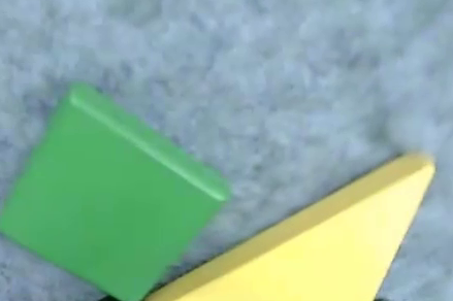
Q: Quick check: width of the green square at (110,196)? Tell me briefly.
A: About 3.4 cm.
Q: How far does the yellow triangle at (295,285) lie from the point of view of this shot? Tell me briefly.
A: The camera is 9.8 cm from the yellow triangle at (295,285).
